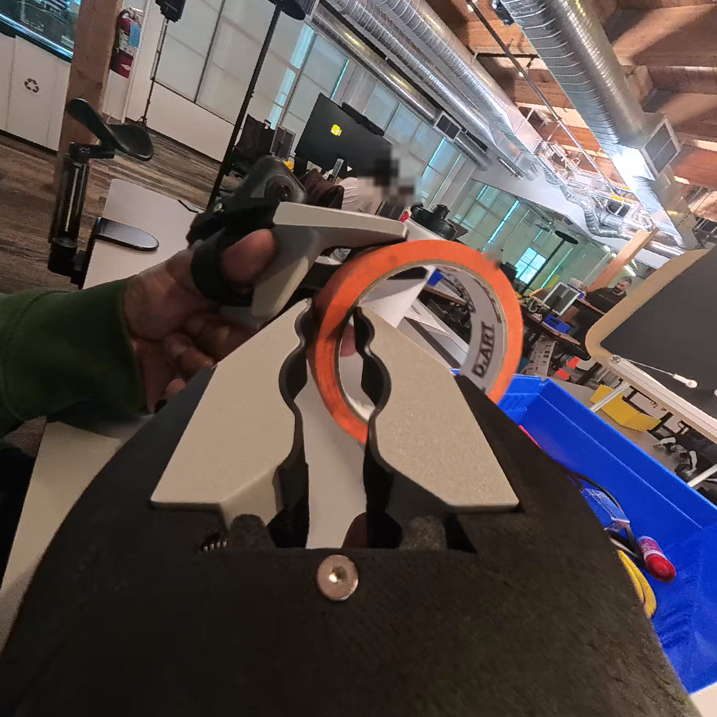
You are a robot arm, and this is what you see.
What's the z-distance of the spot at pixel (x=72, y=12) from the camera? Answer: ~3.071 m.
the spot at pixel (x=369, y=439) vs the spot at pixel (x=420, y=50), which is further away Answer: The spot at pixel (x=420, y=50).
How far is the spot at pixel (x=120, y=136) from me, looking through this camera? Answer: ~0.496 m.
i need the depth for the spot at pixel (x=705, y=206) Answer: ~5.152 m.
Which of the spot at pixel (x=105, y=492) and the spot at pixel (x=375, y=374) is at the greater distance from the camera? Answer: The spot at pixel (x=375, y=374).
